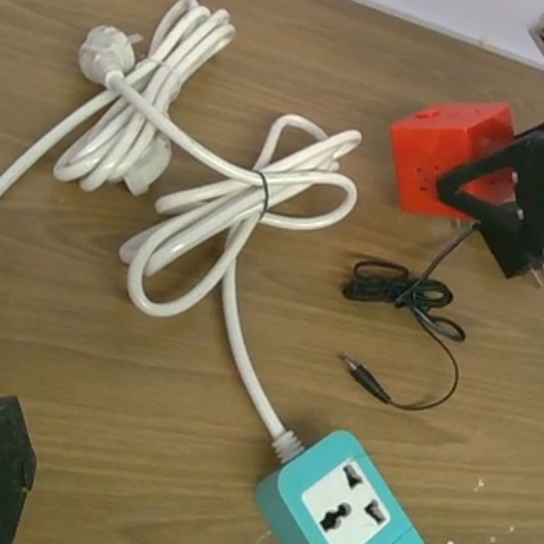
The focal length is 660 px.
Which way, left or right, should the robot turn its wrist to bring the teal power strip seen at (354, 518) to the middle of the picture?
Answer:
right
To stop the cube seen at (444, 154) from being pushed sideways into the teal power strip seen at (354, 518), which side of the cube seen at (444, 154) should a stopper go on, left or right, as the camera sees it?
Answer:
left
